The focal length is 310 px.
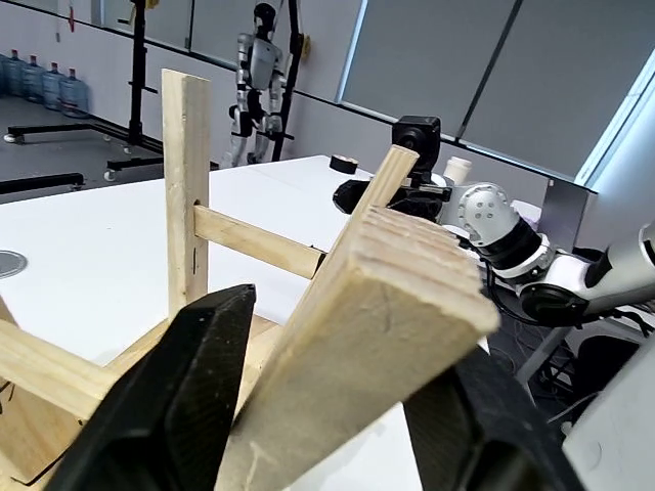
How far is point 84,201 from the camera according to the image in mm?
496

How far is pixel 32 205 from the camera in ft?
1.452

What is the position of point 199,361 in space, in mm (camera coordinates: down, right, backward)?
(19, -25, -62)

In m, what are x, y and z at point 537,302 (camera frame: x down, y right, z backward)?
(0.042, 0.256, -0.379)

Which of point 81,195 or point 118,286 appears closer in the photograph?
point 118,286

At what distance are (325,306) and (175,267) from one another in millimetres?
234

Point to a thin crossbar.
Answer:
(257, 239)

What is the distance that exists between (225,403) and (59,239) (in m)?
0.462

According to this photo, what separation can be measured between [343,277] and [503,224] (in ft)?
1.220

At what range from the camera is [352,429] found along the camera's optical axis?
0.217ft

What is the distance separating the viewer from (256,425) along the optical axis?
78 mm

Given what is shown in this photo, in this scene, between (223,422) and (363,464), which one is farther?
(363,464)

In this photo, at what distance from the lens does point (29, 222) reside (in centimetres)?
40.7

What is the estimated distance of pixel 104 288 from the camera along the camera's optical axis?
13.77 inches

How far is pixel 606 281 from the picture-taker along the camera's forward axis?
340mm

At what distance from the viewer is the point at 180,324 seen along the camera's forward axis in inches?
2.67

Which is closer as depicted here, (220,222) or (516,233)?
(220,222)

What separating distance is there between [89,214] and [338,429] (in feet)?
1.800
